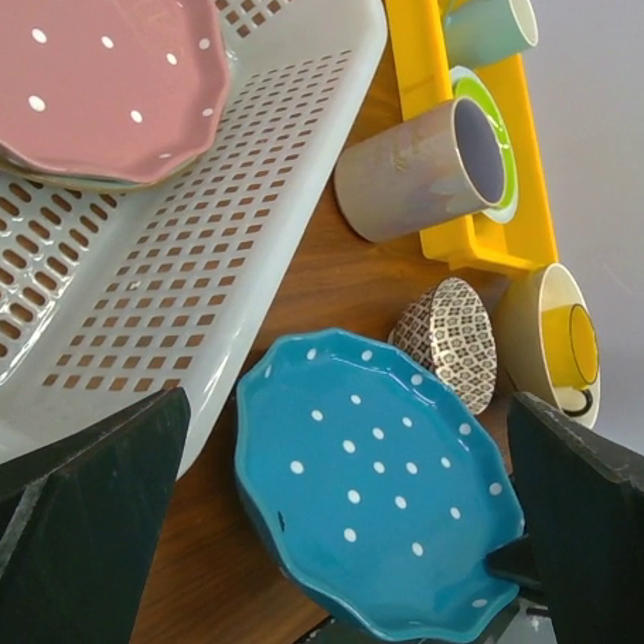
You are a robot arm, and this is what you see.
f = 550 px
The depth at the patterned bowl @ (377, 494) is 0.320 metres.
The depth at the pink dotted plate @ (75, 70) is 0.256 metres.
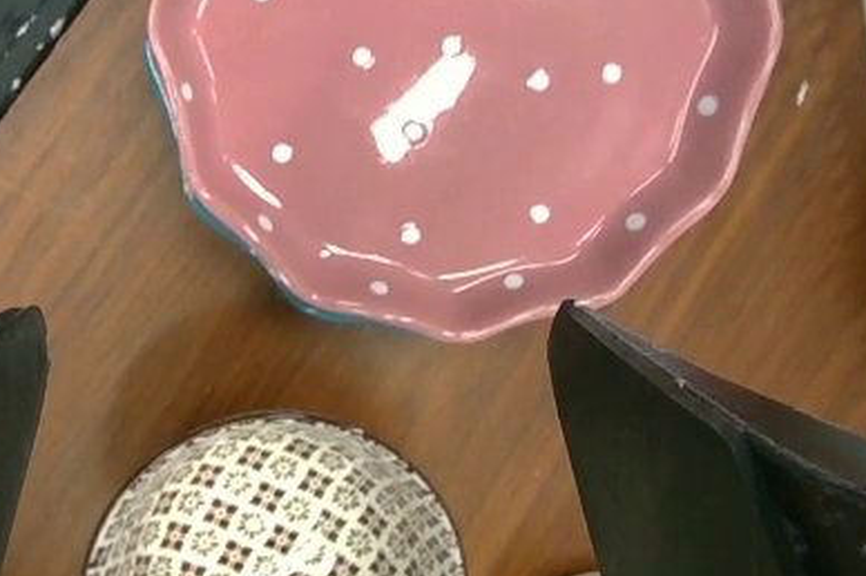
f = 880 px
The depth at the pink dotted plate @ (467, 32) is 0.284 metres.
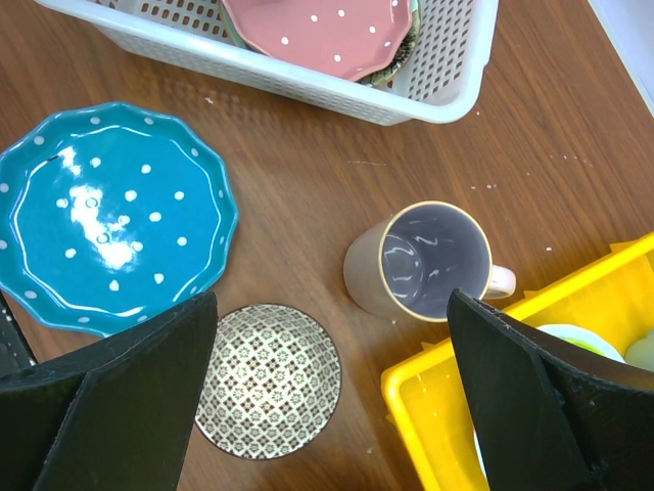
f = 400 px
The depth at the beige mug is 0.389 metres.
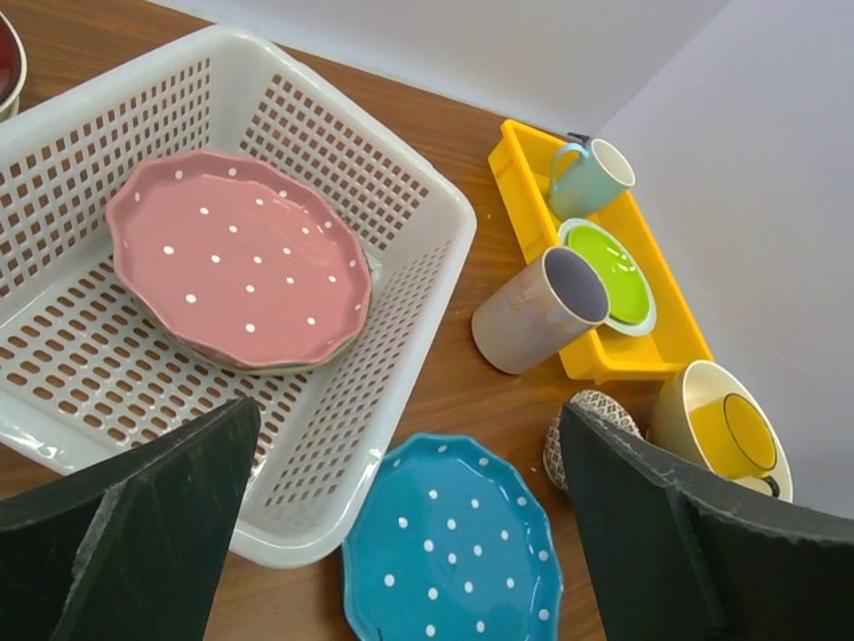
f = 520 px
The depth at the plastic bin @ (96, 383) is 0.326 metres.
